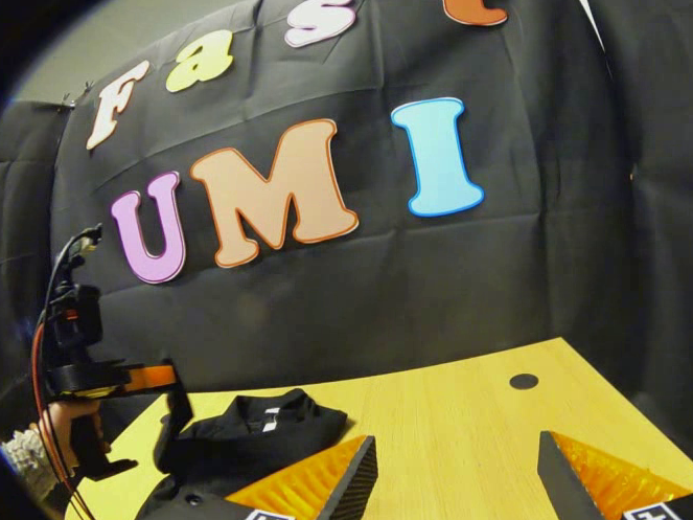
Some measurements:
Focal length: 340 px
camera range to pixel (527,265) (centimeters):
66.8
camera depth of pixel (157,243) (centimeters):
81.6
closer to camera (pixel (592,435) vs pixel (522,74)):
pixel (592,435)
greater camera distance (pixel (187,210), pixel (570,238)):
pixel (187,210)
estimated depth of pixel (672,141) (centimeters):
46.9
dist pixel (592,435) to pixel (570,238) (centimeters):
50.5
